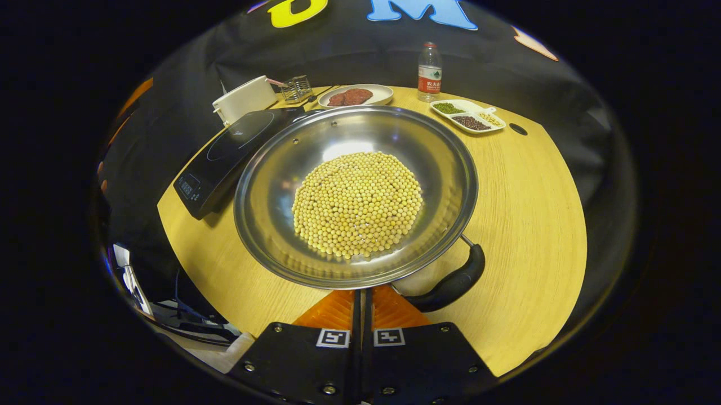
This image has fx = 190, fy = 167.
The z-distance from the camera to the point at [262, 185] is 8 inches.
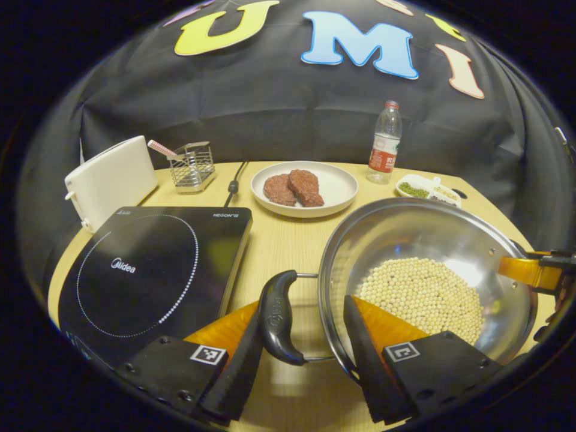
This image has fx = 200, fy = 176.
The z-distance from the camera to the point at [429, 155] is 19 inches.
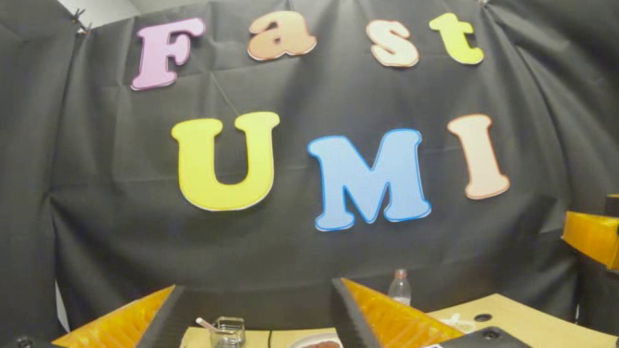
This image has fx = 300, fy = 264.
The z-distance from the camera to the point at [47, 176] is 30 inches.
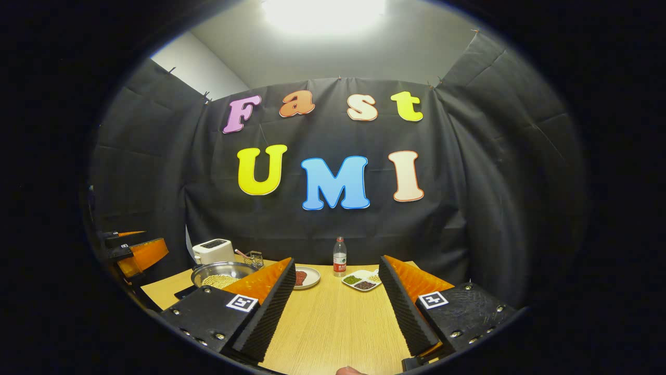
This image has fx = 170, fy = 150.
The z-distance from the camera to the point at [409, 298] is 3 inches.
